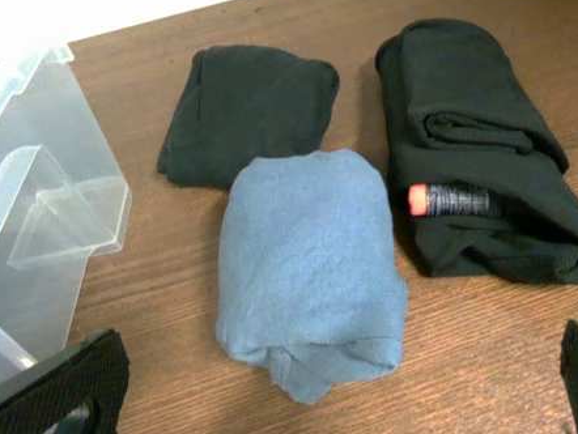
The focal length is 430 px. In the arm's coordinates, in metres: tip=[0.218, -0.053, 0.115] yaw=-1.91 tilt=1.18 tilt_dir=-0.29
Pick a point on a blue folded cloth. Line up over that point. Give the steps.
Blue folded cloth: at (304, 258)
Spot straight below the gripper: below the picture
Gap right in the picture ~ -0.018 m
Gap up in the picture ~ 0.073 m
Picture right, in the arm's axes = (cos(yaw), sin(yaw)) = (cos(-1.91), sin(-1.91)) = (-0.333, -0.943)
Picture up, in the arm's axes = (-sin(yaw), cos(yaw)) = (0.943, -0.333)
Move = gap right * picture right + gap up * picture up = -0.018 * (-0.333, -0.943) + 0.073 * (0.943, -0.333) = (0.075, -0.007) m
Target = tip + move = (0.218, -0.053) + (0.075, -0.007) = (0.293, -0.060) m
Distance to move = sqrt(0.075**2 + (-0.007)**2) = 0.075 m
Lined up before moving (within 0.02 m)? 0.075 >= 0.02, so no
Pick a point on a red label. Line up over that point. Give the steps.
Red label: at (419, 200)
Spot straight below the gripper: below the picture
Gap right in the picture ~ 0.042 m
Gap up in the picture ~ 0.126 m
Picture right, in the arm's axes = (cos(yaw), sin(yaw)) = (cos(-1.91), sin(-1.91)) = (-0.333, -0.943)
Picture up, in the arm's axes = (-sin(yaw), cos(yaw)) = (0.943, -0.333)
Move = gap right * picture right + gap up * picture up = 0.042 * (-0.333, -0.943) + 0.126 * (0.943, -0.333) = (0.105, -0.082) m
Target = tip + move = (0.218, -0.053) + (0.105, -0.082) = (0.323, -0.135) m
Distance to move = sqrt(0.105**2 + (-0.082)**2) = 0.133 m
Lined up before moving (within 0.02 m)? 0.133 >= 0.02, so no
